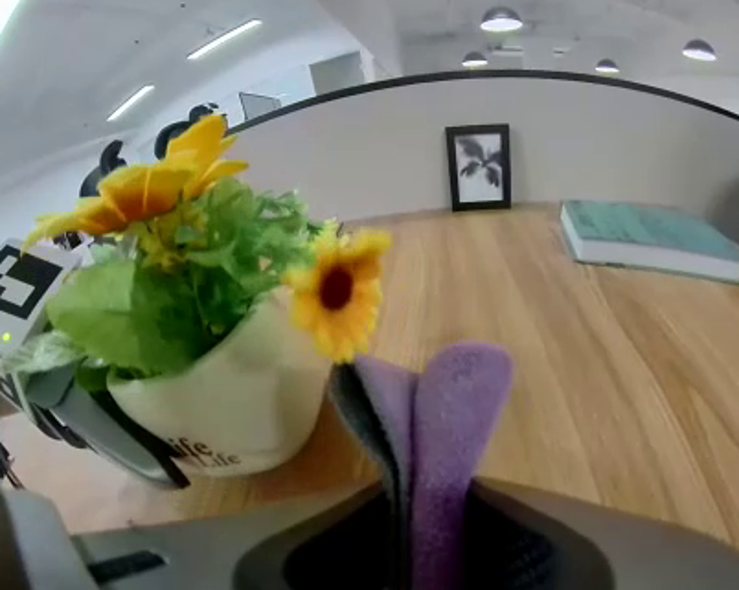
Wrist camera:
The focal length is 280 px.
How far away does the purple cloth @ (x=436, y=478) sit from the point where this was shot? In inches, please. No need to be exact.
3 inches
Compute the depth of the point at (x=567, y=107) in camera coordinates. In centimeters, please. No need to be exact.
38 centimeters
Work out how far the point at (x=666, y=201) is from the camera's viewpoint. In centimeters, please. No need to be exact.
39 centimeters
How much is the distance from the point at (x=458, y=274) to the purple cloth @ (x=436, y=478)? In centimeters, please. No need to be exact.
27 centimeters
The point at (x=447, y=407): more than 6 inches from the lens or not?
no
